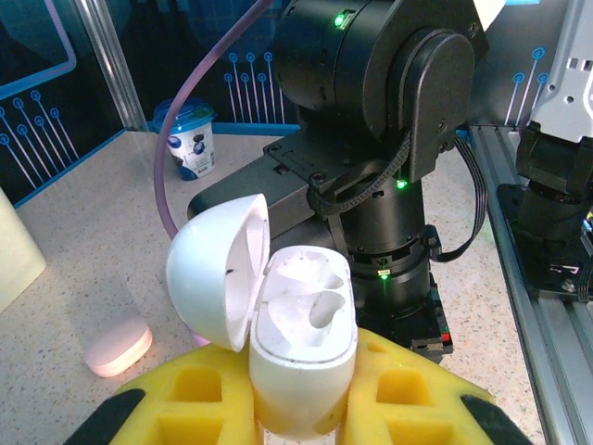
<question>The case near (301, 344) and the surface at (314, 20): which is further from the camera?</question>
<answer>The surface at (314, 20)</answer>
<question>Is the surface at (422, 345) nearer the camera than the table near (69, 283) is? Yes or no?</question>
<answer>Yes</answer>
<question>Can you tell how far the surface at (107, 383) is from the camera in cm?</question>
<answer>32.3 cm</answer>
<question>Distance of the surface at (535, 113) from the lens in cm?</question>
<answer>33.6 cm</answer>
